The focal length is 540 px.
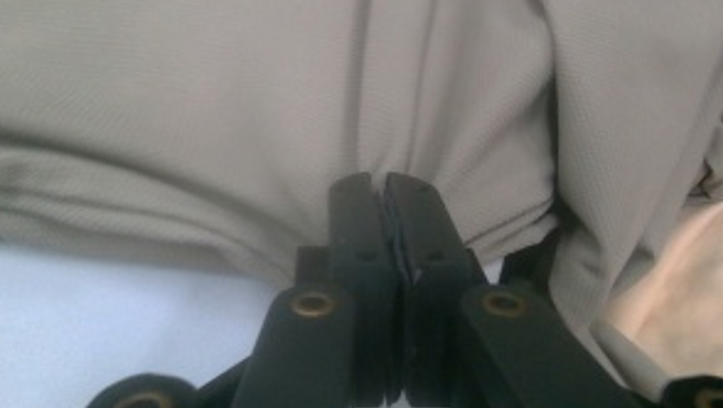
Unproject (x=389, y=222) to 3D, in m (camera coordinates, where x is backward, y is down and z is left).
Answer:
(-0.097, 0.003, -0.005)

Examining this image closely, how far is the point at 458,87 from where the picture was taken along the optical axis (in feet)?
0.44

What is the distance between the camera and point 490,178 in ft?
0.44

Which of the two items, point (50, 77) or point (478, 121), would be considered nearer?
point (50, 77)

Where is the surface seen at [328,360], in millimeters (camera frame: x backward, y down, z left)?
(-61, 18, 4)

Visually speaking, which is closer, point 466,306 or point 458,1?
point 466,306

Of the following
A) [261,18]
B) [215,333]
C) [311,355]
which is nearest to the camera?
[311,355]

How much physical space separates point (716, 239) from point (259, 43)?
0.18 meters

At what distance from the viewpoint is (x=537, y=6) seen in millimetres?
136

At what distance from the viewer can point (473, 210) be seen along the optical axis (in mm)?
125

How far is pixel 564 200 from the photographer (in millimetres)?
137

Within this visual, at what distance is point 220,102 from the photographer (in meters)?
0.11

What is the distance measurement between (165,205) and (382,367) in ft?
0.17

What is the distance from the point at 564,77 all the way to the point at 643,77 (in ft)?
0.08

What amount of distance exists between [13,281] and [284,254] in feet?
0.16

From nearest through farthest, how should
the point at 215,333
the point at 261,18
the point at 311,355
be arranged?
the point at 311,355, the point at 215,333, the point at 261,18

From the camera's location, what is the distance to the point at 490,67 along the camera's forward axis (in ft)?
0.44

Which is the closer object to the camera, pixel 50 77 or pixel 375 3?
pixel 50 77

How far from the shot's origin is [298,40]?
129 mm

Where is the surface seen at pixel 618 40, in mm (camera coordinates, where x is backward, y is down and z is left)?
(-133, -40, -63)

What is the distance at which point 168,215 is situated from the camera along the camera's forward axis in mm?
99

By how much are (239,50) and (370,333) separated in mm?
74

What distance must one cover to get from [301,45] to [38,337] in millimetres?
84
